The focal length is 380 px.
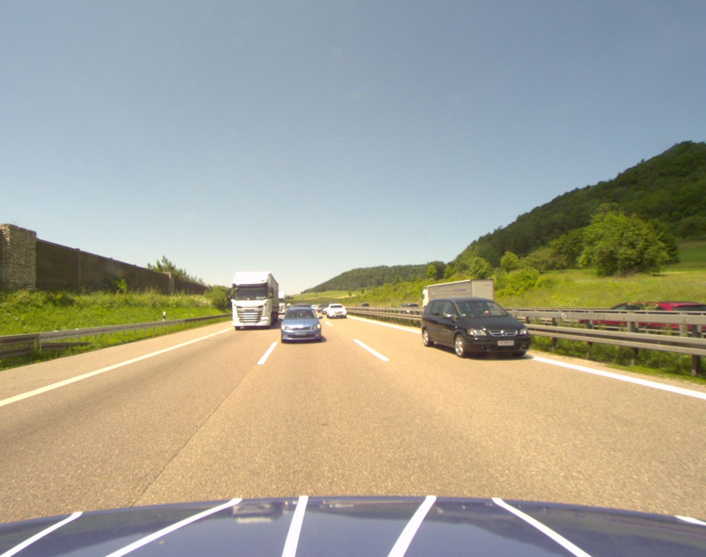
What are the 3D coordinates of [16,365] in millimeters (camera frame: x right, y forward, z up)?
(-9894, 9657, -2524)

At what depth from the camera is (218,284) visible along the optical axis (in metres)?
74.9

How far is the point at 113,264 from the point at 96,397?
27.4 metres

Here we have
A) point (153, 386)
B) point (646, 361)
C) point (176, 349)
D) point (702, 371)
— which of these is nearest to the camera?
point (153, 386)

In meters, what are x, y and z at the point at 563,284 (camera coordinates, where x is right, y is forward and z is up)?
(26.94, 53.79, -1.17)

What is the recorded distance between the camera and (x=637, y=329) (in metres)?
10.3

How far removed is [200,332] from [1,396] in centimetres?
1696

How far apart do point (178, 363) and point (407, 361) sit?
665 centimetres

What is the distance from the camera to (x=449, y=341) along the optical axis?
36.3ft

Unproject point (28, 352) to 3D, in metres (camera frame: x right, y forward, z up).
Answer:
(-10.02, 10.22, -2.26)

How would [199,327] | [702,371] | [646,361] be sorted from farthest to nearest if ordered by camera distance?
[199,327]
[646,361]
[702,371]

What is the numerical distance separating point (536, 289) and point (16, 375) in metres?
59.9

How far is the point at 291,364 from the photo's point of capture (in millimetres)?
10218

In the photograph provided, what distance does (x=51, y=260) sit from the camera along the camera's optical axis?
68.5 ft

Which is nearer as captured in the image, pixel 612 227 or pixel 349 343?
pixel 349 343

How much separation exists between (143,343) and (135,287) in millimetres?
19464

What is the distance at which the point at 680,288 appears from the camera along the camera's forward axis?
36.6 metres

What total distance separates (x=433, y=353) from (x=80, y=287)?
24087mm

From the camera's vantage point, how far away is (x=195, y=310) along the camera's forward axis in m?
42.3

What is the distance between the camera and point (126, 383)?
7.80 m

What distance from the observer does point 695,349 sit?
754cm

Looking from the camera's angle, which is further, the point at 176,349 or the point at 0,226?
the point at 0,226

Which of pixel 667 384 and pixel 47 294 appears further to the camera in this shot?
pixel 47 294
